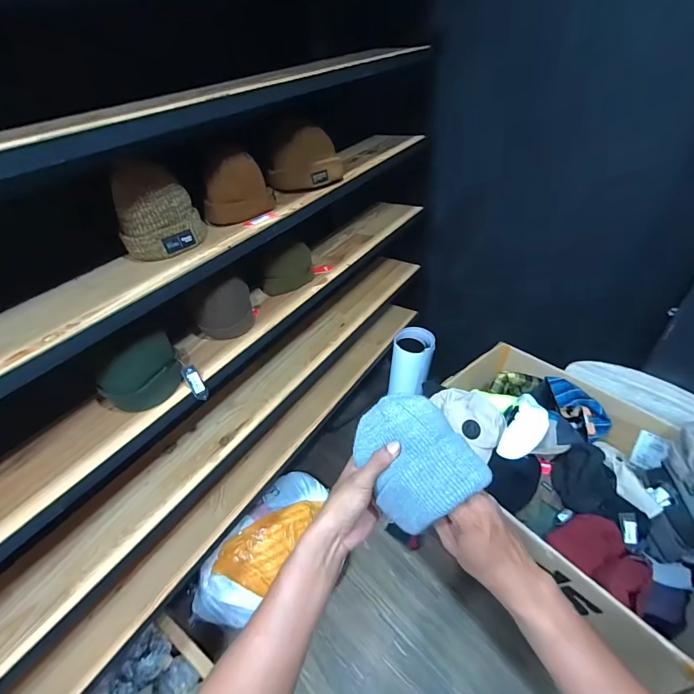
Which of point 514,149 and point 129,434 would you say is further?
point 514,149

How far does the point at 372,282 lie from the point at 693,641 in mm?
1251

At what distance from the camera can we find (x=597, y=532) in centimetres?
74.3

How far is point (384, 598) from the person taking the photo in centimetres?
133.9

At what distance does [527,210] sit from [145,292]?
3.427 feet

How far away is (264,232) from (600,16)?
944mm

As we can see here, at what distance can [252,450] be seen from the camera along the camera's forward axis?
43.87 inches

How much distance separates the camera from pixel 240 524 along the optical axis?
1.195 metres

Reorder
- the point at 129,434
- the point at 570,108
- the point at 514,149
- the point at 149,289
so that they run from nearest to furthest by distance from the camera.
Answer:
the point at 149,289 → the point at 129,434 → the point at 570,108 → the point at 514,149

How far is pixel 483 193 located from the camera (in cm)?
115.5

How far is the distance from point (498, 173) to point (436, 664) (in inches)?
61.29

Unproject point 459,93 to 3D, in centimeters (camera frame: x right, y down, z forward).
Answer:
(34.1, -76.7, 110.5)

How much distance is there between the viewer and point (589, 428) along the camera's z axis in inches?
38.38

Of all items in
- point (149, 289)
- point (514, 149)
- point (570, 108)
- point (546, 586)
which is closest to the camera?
point (546, 586)

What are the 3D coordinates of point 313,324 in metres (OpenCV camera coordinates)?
(-0.114, -0.077, 1.233)

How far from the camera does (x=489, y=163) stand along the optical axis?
1.119 metres

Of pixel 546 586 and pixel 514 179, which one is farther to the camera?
pixel 514 179

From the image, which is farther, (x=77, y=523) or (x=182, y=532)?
(x=182, y=532)

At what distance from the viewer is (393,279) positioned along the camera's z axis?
1.357 m

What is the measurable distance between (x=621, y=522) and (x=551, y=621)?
57.3cm

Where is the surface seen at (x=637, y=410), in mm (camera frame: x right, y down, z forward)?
(768, 167, 964)

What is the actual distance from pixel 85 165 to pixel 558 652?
1.025 m

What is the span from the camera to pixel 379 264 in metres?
1.439
